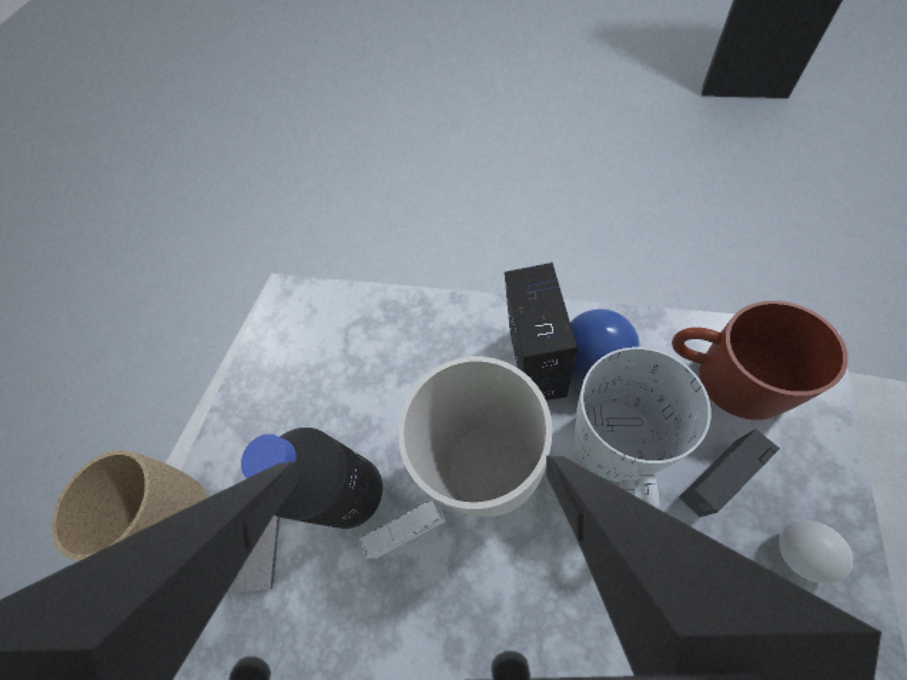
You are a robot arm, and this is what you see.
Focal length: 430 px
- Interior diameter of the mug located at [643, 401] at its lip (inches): 3.0
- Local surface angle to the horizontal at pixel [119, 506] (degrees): 82
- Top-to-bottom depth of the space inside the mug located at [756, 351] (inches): 2.5
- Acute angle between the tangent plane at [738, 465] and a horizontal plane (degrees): 0
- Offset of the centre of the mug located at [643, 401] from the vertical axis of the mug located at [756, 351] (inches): 5.1
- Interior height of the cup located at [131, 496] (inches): 3.1
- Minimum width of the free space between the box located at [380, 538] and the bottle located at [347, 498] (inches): 0.6
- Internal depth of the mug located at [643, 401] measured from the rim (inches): 4.1
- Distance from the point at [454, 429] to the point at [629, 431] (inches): 6.1
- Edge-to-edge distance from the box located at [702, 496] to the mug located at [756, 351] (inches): 0.8
